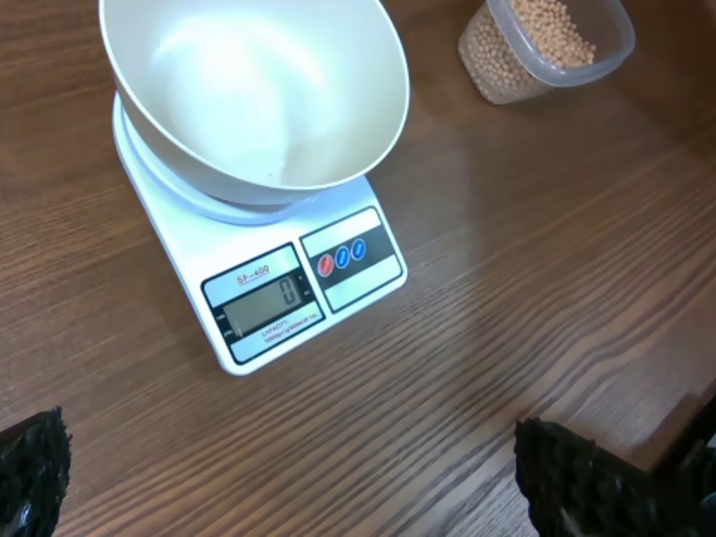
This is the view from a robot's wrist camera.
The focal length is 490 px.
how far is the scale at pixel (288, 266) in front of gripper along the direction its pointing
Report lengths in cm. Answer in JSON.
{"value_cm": 20.9}

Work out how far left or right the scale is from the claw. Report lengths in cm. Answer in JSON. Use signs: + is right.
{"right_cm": -0.9}

